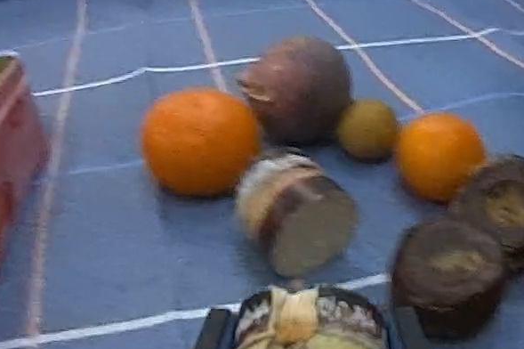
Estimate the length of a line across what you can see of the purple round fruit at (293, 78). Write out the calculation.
Real size ≈ 4.6 cm
Edge pixels: (274, 44), (328, 137)
Size in pixels = √((328 - 274)² + (137 - 44)²) = 108 px
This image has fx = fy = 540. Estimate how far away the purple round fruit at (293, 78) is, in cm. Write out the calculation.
Distance from the camera = focal length · real size / size in pixels = 540 · 4.6 / 108 = 23.0 cm
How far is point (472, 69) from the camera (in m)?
0.305
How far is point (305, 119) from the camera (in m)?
0.225
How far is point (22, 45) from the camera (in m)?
0.349
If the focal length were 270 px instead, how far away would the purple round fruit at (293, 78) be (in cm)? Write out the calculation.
Distance from the camera = focal length · real size / size in pixels = 270 · 4.6 / 108 = 11.5 cm
